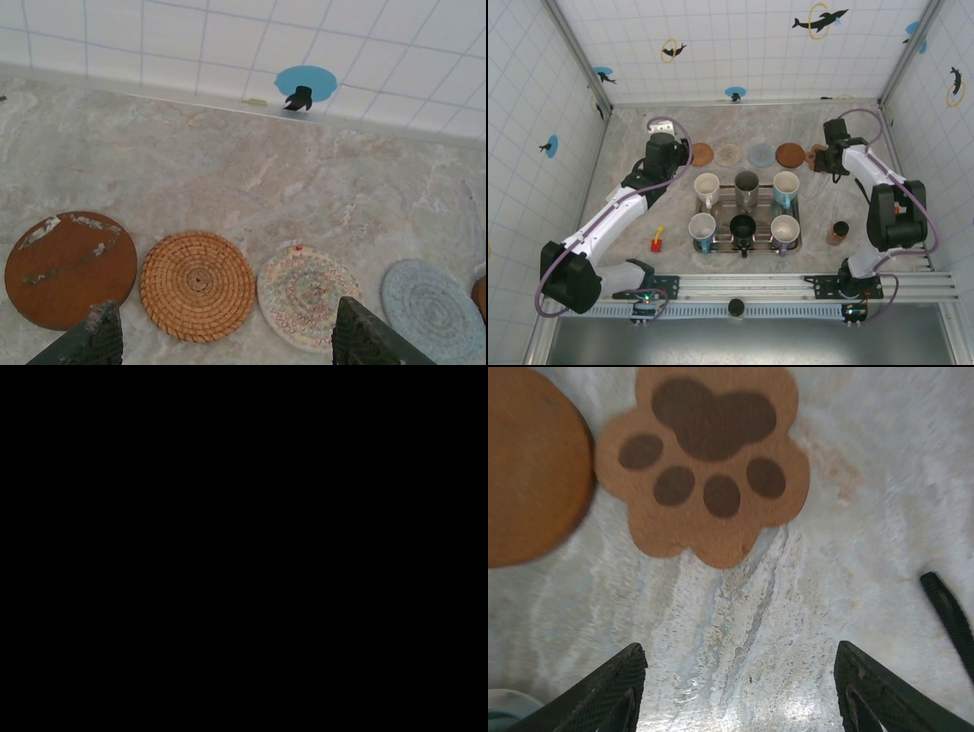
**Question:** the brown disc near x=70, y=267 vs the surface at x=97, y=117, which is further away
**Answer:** the surface at x=97, y=117

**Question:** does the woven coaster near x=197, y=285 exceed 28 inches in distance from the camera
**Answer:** no

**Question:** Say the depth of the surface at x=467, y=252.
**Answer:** approx. 17.4 inches

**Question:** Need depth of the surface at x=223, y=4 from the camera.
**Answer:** approx. 17.5 inches

